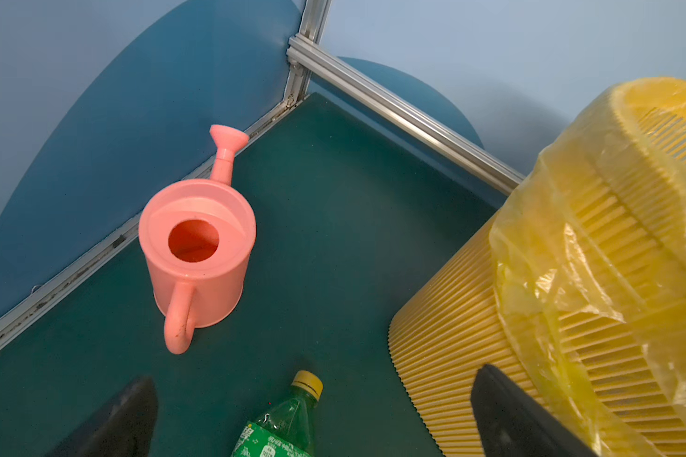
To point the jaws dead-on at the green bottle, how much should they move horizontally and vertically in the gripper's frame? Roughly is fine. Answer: Needs 1 inch left and 8 inches down to point at the green bottle.
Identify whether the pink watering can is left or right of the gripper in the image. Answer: Going by the photo, left.
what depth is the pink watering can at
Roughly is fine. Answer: Approximately 11 inches.
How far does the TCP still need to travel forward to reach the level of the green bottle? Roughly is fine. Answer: Looks like 4 inches.
